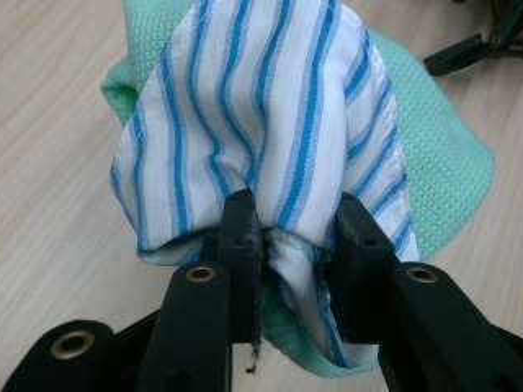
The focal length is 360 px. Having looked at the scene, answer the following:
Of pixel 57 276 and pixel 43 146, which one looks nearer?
pixel 57 276

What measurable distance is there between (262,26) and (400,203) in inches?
2.36

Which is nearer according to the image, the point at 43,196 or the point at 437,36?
the point at 43,196

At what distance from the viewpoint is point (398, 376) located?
6.7cm

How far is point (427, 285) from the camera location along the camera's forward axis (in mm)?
67

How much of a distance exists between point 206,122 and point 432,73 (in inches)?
9.57

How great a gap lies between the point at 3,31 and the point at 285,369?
0.969ft

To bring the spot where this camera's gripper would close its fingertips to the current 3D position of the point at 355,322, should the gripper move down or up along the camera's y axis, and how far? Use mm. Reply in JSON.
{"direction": "down", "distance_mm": 21}

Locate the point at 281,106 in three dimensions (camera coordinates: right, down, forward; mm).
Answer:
(5, -21, 85)

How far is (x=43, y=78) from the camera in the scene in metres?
0.239

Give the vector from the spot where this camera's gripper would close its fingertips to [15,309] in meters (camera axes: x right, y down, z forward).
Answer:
(-0.146, 0.057, 0.081)

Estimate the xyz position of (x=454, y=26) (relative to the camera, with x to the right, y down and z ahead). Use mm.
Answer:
(171, -149, 311)

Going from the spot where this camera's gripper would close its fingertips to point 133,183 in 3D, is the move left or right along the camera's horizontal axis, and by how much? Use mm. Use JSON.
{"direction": "left", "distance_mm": 45}

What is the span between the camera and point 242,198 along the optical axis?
3.69 inches

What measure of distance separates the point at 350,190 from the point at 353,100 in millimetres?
24

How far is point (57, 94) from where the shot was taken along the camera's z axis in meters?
0.237

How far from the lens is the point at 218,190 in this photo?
9.9cm

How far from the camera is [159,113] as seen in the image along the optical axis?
0.326 feet

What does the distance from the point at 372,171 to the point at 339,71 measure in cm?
2.8

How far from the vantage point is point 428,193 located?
0.361 ft

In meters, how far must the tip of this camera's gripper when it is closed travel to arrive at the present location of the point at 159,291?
0.128

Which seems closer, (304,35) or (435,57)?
(304,35)

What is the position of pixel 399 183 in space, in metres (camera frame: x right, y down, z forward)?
(0.038, -0.003, 0.097)

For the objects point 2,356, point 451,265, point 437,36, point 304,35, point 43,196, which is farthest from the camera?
point 437,36

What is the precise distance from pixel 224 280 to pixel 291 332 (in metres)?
0.041

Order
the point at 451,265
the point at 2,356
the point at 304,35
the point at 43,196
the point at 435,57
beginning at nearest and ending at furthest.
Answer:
the point at 304,35
the point at 2,356
the point at 43,196
the point at 451,265
the point at 435,57

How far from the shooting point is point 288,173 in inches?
3.29
